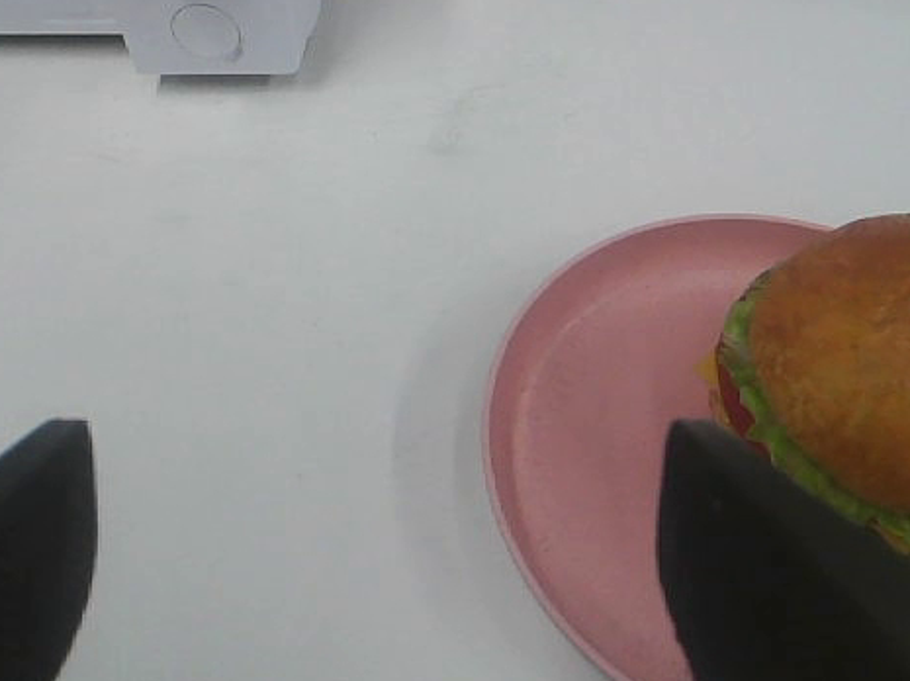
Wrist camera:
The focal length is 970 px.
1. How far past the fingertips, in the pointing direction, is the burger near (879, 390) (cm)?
13.2
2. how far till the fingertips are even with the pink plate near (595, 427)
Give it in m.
0.225
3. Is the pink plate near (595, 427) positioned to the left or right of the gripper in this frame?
right
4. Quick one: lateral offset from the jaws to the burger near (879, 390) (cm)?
13.9 right
